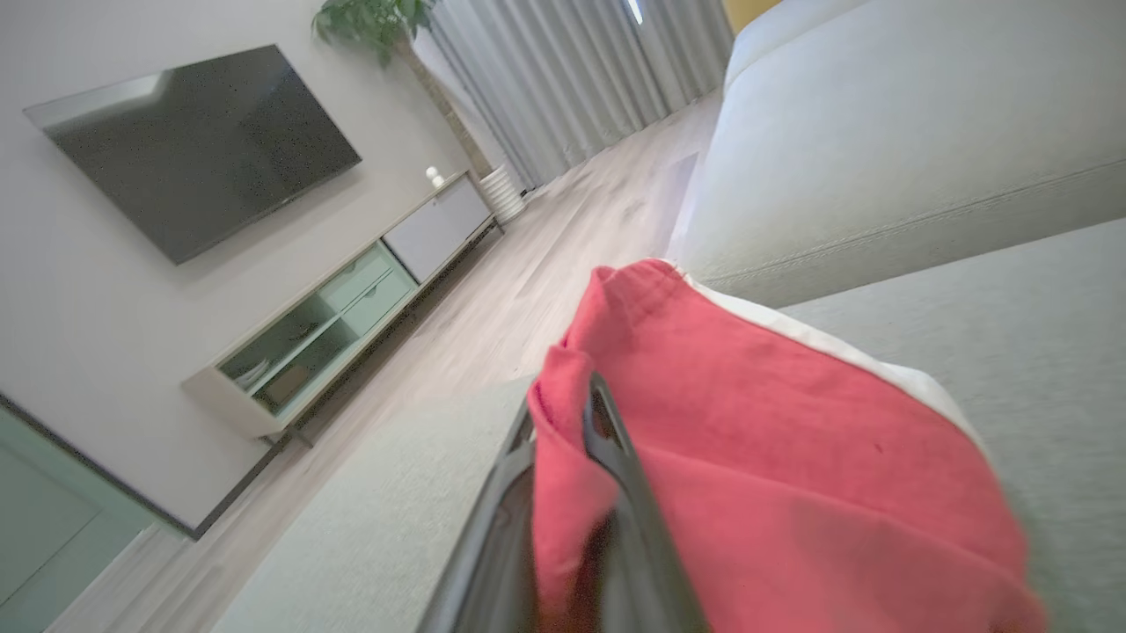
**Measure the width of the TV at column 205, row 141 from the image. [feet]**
approx. 2.4 ft

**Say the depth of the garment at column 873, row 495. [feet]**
approx. 0.4 ft

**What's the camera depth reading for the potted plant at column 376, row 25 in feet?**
approx. 8.8 ft

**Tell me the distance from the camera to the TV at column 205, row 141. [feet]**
approx. 6.3 ft

